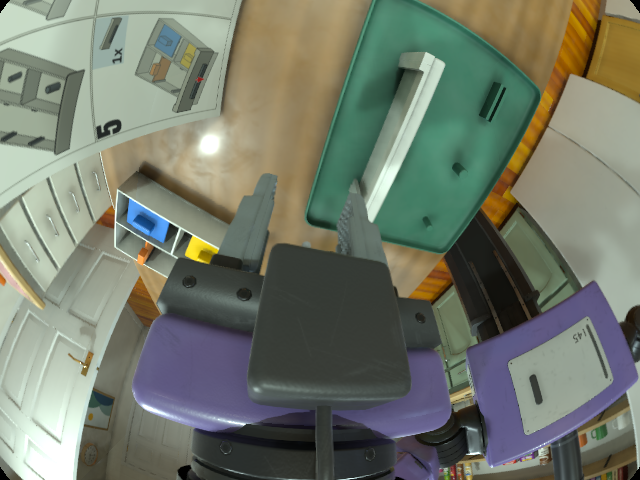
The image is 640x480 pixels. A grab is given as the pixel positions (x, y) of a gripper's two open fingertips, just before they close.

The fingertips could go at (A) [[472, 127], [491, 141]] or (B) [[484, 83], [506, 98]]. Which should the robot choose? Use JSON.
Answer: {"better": "B", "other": "misses"}

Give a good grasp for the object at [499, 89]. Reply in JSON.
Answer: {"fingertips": [[479, 126], [498, 73]]}

